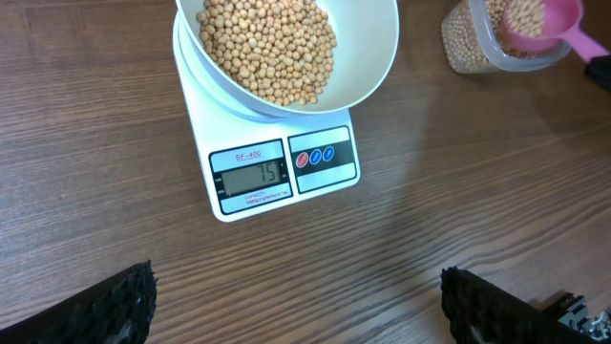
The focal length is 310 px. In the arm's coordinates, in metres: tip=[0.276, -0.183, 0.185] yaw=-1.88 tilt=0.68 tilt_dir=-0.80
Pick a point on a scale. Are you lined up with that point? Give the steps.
Scale: pixel (279, 161)
Going straight down, the gripper lands at: (225, 236)
Offset right in the image ≈ 0.043 m
Offset up in the image ≈ 0.069 m
Image right, in the arm's axes = (cos(yaw), sin(yaw)) = (cos(-1.88), sin(-1.88)) = (-0.304, -0.953)
Image up, in the arm's axes = (-sin(yaw), cos(yaw)) = (0.953, -0.304)
Move = offset right · image right + offset up · image up = 0.043 · (-0.304, -0.953) + 0.069 · (0.953, -0.304) = (0.053, -0.062) m
Target = tip + move = (0.276, -0.183) + (0.053, -0.062) = (0.329, -0.245) m
Distance to move = √(0.053² + (-0.062)²) = 0.082 m
Lined up (within 0.02 m)? 0.082 ≥ 0.02, so no
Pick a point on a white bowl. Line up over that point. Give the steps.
White bowl: pixel (364, 19)
Going straight down, the gripper lands at: (225, 236)
Offset right in the image ≈ 0.100 m
Offset up in the image ≈ 0.189 m
Image right, in the arm's axes = (cos(yaw), sin(yaw)) = (cos(-1.88), sin(-1.88)) = (-0.304, -0.953)
Image up, in the arm's axes = (-sin(yaw), cos(yaw)) = (0.953, -0.304)
Move = offset right · image right + offset up · image up = 0.100 · (-0.304, -0.953) + 0.189 · (0.953, -0.304) = (0.150, -0.153) m
Target = tip + move = (0.276, -0.183) + (0.150, -0.153) = (0.426, -0.336) m
Distance to move = √(0.150² + (-0.153)²) = 0.214 m
Already lined up (within 0.02 m)? 0.214 ≥ 0.02, so no
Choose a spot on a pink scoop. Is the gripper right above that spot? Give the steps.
Pink scoop: pixel (563, 14)
Going straight down, the gripper lands at: (225, 236)
Offset right in the image ≈ 0.335 m
Offset up in the image ≈ 0.238 m
Image right, in the arm's axes = (cos(yaw), sin(yaw)) = (cos(-1.88), sin(-1.88)) = (-0.304, -0.953)
Image up, in the arm's axes = (-sin(yaw), cos(yaw)) = (0.953, -0.304)
Move = offset right · image right + offset up · image up = 0.335 · (-0.304, -0.953) + 0.238 · (0.953, -0.304) = (0.125, -0.392) m
Target = tip + move = (0.276, -0.183) + (0.125, -0.392) = (0.401, -0.575) m
Distance to move = √(0.125² + (-0.392)²) = 0.411 m
Lined up (within 0.02 m)? 0.411 ≥ 0.02, so no
